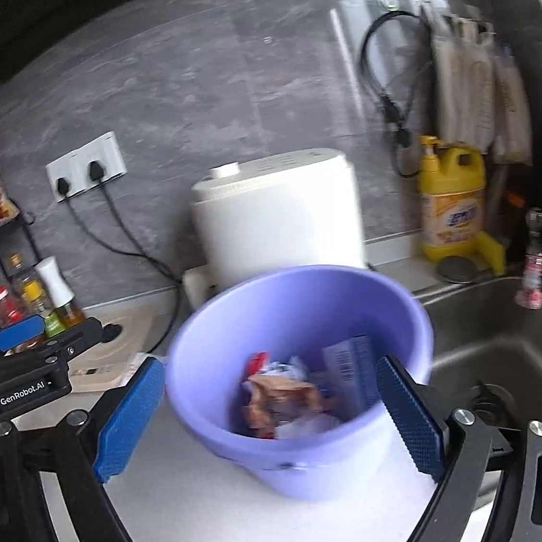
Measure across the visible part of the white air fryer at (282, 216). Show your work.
Physical size ≈ 18.7 cm
Edges: (197, 230), (359, 204)
Apparent size = √((359 − 197)² + (230 − 204)²) = 164 px
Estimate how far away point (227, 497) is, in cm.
24.0
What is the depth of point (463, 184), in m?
0.430
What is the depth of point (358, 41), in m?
0.381
